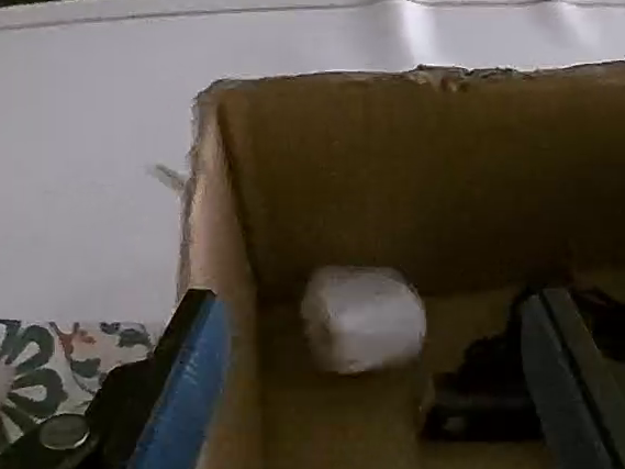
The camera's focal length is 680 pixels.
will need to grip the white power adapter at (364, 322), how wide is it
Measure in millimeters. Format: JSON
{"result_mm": 53}
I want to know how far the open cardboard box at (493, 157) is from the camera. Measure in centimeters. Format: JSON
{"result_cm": 25.2}
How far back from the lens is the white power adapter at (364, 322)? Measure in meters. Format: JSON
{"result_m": 0.273}
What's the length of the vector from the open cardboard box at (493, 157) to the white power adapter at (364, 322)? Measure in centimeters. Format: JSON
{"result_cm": 8.7}
